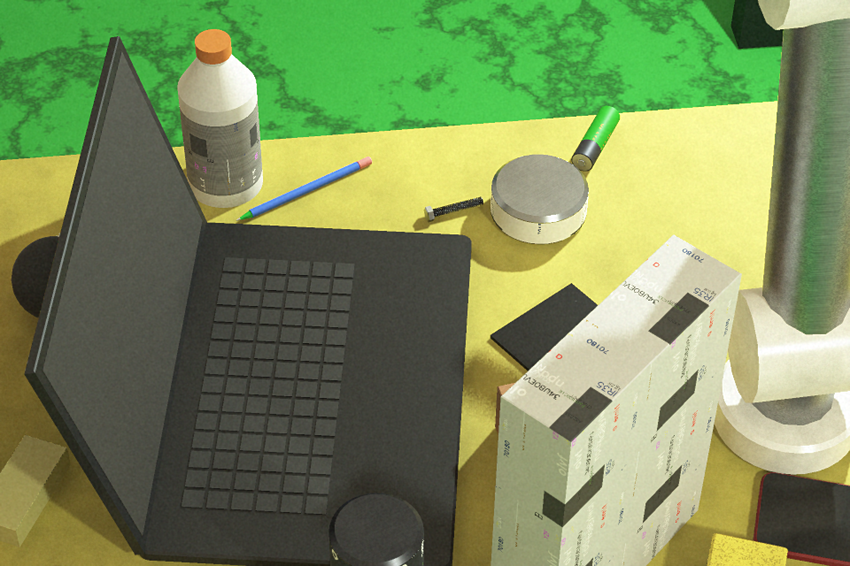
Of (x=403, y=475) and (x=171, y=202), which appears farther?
(x=171, y=202)

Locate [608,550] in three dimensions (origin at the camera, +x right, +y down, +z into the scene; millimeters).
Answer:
(131, 190, 1413)

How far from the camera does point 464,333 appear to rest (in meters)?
1.647

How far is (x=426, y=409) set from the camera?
1.591 metres

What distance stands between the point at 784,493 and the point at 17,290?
64.0cm

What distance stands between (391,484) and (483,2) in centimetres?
154.5

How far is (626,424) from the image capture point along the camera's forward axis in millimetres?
1309

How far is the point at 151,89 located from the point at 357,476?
1395 millimetres

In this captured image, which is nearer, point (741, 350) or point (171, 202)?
point (741, 350)

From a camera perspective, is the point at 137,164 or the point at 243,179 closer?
the point at 137,164

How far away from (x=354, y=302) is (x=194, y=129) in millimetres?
204

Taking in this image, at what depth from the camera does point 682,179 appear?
1.789 metres

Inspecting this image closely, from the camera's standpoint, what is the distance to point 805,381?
1.497m

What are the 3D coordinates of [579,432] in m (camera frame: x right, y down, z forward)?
(0.097, 0.094, 1.248)

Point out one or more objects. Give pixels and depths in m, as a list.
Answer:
- bottle (220, 125): 1.686 m
- can (539, 199): 1.721 m

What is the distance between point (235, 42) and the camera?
2.903 m

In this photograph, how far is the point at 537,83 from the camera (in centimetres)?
284.8

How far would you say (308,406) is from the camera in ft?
5.219
